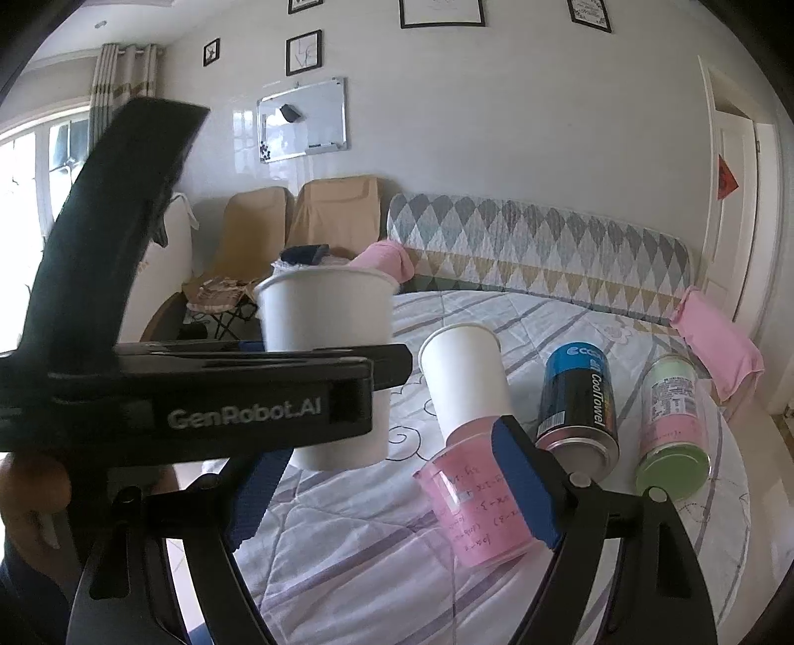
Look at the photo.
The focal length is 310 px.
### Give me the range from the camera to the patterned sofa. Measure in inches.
49.9

